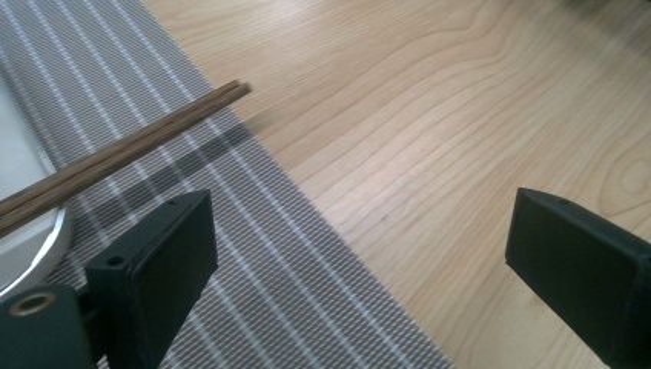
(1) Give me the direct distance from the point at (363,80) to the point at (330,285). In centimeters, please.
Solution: 11 cm
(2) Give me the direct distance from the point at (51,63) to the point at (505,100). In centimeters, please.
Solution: 24 cm
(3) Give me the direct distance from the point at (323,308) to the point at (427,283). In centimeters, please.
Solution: 4 cm
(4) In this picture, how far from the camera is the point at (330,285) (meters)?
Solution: 0.13 m
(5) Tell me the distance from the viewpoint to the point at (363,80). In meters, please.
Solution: 0.18 m
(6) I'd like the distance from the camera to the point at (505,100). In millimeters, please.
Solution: 178 mm
